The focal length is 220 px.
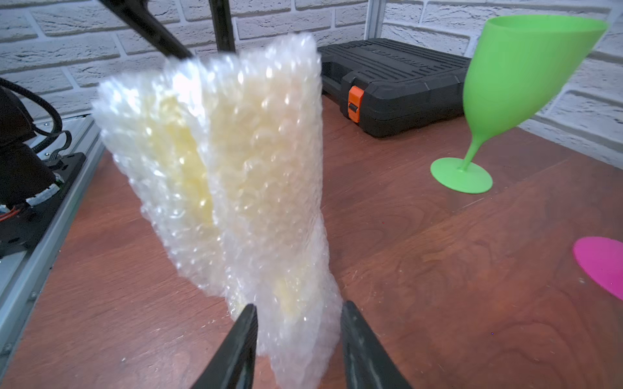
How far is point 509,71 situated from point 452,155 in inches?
5.70

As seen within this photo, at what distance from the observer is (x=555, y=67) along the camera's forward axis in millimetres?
174

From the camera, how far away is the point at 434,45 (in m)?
0.538

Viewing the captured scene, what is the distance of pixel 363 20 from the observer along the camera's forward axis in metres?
0.656

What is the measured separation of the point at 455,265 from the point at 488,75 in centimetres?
16.5

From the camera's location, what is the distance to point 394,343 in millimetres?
164

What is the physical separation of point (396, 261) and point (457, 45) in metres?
0.533

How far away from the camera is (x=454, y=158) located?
31.2 centimetres

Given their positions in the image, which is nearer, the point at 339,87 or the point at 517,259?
the point at 517,259

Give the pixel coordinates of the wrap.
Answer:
[256, 189]

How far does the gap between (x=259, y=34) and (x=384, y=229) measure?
0.585m

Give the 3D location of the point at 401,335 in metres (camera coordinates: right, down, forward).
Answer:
(0.077, 0.104, 0.167)

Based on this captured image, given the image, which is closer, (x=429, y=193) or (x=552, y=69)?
(x=552, y=69)

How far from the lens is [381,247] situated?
0.221 m

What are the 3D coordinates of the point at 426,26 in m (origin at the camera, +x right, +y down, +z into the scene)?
(0.315, -0.388, 0.549)

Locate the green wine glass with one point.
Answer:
(519, 77)

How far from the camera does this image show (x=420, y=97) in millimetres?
336

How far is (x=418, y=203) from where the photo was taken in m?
0.258

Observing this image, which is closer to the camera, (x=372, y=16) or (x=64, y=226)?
(x=64, y=226)
